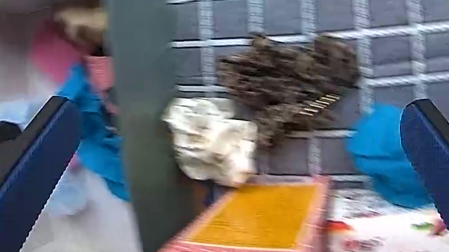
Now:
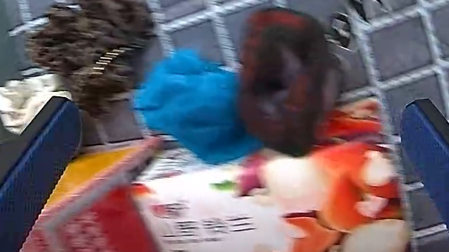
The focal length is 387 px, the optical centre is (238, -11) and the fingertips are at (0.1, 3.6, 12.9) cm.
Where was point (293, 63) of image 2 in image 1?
out of view
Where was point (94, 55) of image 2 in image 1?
[299, 95]
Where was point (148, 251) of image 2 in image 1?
out of view
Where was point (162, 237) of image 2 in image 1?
out of view
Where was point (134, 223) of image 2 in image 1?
out of view
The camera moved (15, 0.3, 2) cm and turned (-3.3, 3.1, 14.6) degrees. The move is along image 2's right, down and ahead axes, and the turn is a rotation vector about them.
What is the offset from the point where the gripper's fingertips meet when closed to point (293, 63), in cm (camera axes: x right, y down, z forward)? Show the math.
Match in image 1: out of view, so can't triangulate
Depth ≈ 18.0 cm
Right of the camera = (x - centre x) * depth / focal length = (293 - 238) * 18.0 / 387 = 2.6 cm
Down from the camera = (y - centre y) * depth / focal length = (63 - (-11)) * 18.0 / 387 = 3.4 cm
From the fingertips = (right, down, depth) - fingertips = (2.6, 3.4, 18.0) - (0.1, 3.6, 12.9) = (2.5, -0.2, 5.1) cm
Between the fingers? no
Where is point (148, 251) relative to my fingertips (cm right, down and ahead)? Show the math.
Match in image 1: out of view, so can't triangulate
Depth ≈ 19.5 cm
Right of the camera ≈ -5.5 cm
Down from the camera ≈ 16.3 cm
From the fingertips = (right, down, depth) - fingertips = (-5.5, 16.3, 19.5) - (0.1, 3.6, 12.9) = (-5.6, 12.7, 6.6) cm
Between the fingers? no
